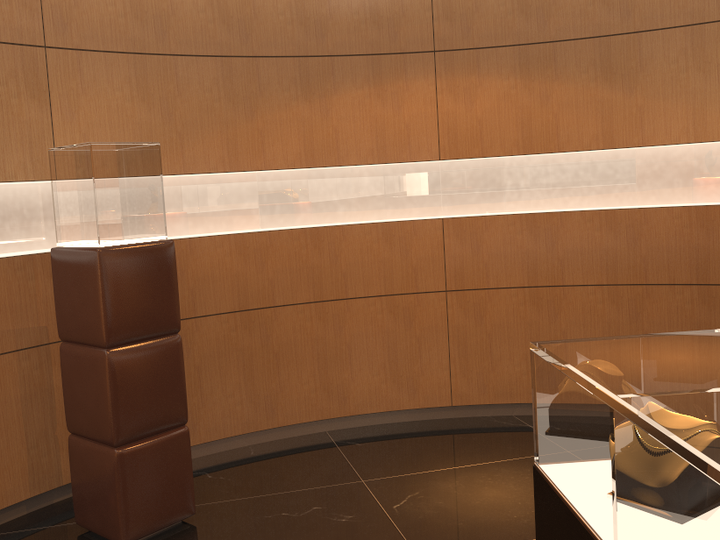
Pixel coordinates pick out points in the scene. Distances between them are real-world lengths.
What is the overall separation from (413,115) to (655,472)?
161 inches

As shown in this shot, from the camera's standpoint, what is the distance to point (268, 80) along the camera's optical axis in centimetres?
510

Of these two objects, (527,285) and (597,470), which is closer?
(597,470)

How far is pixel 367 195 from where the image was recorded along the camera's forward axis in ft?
17.7

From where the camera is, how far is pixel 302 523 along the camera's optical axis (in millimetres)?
4032

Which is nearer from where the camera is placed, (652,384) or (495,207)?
(652,384)

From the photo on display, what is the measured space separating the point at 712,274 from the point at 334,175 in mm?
2548

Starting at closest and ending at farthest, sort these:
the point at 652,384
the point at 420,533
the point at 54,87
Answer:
the point at 652,384
the point at 420,533
the point at 54,87

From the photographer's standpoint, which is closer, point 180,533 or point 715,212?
point 180,533

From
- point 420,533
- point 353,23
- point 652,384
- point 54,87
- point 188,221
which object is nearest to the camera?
point 652,384

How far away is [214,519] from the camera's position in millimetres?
4130

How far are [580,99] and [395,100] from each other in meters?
1.25

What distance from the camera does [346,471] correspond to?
474 cm

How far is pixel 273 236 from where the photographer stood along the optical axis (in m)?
5.20

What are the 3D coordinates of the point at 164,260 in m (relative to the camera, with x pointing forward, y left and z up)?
(3.90, 0.99, 0.05)

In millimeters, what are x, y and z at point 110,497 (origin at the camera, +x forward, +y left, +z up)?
(3783, 1224, -1114)

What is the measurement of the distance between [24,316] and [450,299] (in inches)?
111

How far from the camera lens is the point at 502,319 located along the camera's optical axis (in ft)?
18.2

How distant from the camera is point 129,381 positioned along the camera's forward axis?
3.76 m

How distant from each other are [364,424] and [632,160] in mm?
2579

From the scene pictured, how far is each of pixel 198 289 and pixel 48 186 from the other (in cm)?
115

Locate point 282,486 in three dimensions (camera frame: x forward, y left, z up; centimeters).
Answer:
(455, 45, -126)

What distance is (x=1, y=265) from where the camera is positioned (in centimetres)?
410
